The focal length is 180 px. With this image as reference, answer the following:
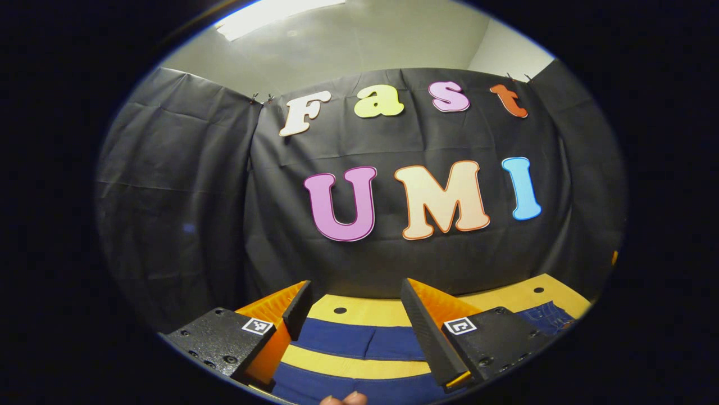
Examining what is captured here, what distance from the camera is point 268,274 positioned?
81.1 cm

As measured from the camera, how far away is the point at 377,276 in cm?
67.8

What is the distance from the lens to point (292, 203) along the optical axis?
28.81 inches

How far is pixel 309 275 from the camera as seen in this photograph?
2.510 feet

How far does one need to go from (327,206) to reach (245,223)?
1.661 ft

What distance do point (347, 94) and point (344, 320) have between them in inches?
42.25

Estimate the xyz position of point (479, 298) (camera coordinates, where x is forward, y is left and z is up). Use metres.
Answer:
(0.520, -0.493, -0.429)

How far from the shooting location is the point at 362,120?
66.1 centimetres

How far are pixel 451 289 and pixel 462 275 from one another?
82 mm

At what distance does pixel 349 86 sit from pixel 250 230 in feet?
3.154

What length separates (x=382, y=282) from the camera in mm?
674

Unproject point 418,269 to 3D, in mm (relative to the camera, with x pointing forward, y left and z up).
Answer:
(630, -231, -274)

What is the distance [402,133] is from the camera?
63.5cm

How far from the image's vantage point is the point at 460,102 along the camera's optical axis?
582 millimetres

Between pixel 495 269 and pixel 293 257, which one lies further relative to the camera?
pixel 293 257

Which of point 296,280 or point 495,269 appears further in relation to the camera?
point 296,280

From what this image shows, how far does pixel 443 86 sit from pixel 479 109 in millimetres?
206

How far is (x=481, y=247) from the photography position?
57.2cm

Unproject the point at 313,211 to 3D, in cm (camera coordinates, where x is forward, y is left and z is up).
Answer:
(70.9, 18.3, -2.1)

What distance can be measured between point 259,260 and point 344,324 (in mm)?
589
